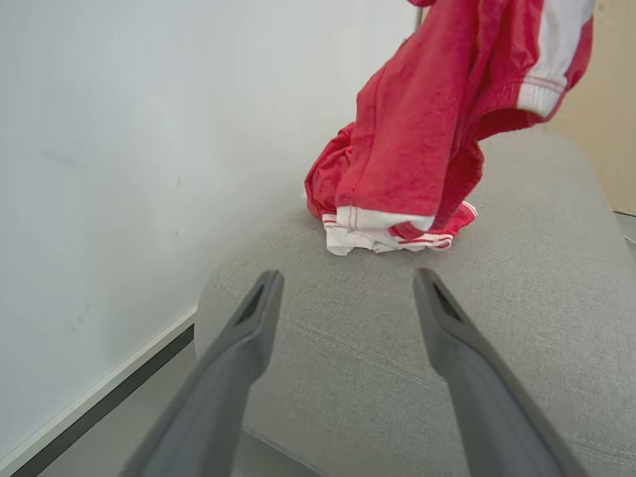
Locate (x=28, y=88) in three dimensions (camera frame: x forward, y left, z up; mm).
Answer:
(386, 332, 173)

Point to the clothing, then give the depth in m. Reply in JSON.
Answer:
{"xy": [351, 241], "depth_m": 0.395}

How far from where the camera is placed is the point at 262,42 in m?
0.682

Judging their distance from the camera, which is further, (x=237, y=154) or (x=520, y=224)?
(x=237, y=154)

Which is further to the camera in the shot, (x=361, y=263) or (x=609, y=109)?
(x=609, y=109)

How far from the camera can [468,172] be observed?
252 mm

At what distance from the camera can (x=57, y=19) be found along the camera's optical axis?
1.282ft

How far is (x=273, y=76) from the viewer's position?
29.23 inches

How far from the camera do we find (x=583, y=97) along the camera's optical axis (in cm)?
115.4

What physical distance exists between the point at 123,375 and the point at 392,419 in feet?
1.715

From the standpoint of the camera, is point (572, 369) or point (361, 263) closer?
point (572, 369)

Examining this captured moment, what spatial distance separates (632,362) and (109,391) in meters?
0.745

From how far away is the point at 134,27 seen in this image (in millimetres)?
467

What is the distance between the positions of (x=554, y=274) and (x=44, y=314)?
67.4cm

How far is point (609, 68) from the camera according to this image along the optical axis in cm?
109.5

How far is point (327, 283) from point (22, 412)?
0.494 metres

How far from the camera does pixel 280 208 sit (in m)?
0.917

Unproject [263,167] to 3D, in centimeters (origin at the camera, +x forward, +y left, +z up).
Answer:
(80.6, 13.0, 17.2)
